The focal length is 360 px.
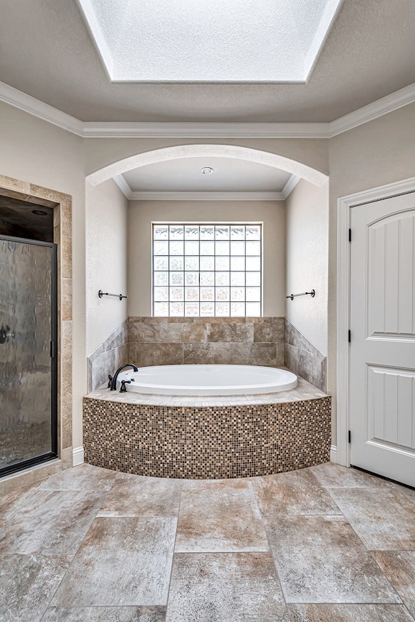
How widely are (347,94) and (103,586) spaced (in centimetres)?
311

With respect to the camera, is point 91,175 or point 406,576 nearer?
point 406,576

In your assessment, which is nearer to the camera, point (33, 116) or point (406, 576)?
point (406, 576)

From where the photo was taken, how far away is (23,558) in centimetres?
173

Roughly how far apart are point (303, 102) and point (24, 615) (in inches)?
125

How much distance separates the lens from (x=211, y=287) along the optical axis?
4.52m

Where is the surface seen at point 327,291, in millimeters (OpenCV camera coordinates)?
(955, -152, 2846)

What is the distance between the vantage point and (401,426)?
2455mm

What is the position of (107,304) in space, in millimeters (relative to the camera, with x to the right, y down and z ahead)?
(-954, -59, 3438)

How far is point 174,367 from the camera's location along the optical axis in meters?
4.03

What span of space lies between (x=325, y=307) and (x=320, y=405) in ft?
2.52

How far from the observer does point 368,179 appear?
8.50 feet

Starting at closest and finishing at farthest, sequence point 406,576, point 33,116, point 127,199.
point 406,576 → point 33,116 → point 127,199

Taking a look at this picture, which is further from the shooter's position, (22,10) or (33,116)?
(33,116)

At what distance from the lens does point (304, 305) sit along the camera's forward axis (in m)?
3.50

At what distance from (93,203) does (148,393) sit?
1646 millimetres

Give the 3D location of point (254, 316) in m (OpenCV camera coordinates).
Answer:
(0.59, 0.07, 4.46)

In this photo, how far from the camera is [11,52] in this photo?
2018mm

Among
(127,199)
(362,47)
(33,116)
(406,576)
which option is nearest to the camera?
(406,576)

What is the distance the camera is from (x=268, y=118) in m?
2.71

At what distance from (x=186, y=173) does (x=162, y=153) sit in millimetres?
881

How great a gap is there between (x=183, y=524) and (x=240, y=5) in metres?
2.94

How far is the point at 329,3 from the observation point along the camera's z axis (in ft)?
5.99
